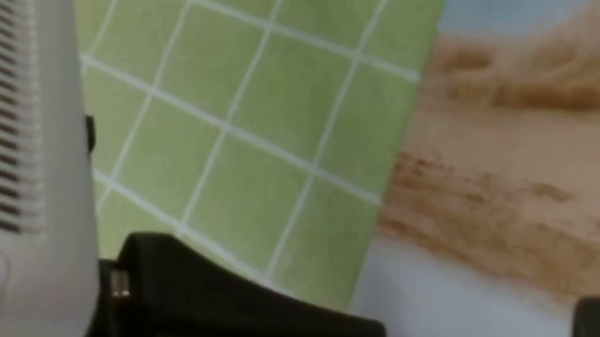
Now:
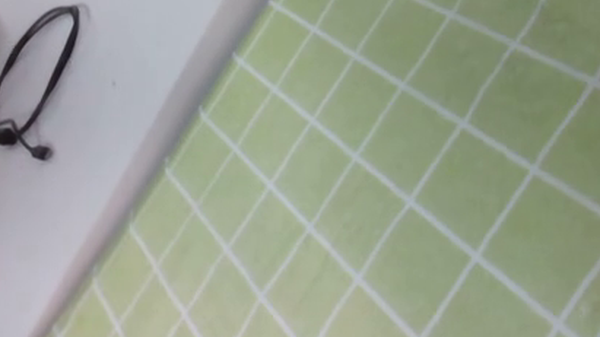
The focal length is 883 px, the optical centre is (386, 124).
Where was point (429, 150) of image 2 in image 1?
[124, 125]
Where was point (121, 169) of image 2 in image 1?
out of view
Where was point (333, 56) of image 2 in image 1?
hidden
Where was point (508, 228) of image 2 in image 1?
[208, 191]
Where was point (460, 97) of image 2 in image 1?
[147, 62]
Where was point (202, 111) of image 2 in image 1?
out of view
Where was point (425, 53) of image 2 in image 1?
[107, 20]
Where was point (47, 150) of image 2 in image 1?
out of view
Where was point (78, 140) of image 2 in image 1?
out of view
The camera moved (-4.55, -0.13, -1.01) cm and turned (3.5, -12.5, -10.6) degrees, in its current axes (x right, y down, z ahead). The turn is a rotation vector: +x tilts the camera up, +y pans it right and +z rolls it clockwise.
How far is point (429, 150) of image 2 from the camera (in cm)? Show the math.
Match in image 1: (124, 125)
Lens distortion: small
Corrected for the turn = (124, 125) rotated by (-3.5, 12.5, 10.6) degrees = (322, 149)
Parallax in x = 322 - 429 = -107 px
Pixels from centre = 322 - 386 = -64 px
Depth = (focal length * move right - pixels from centre * move ahead) / parallax = (883 * (-4.55) - (-64) * (-1.01)) / (-107) = (-4017.65 - 64.64) / (-107) = -4082.29 / (-107) = 38.2 cm
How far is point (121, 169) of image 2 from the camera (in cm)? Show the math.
Match in image 1: out of view, so can't triangulate
Depth by eye ~ 60.6 cm
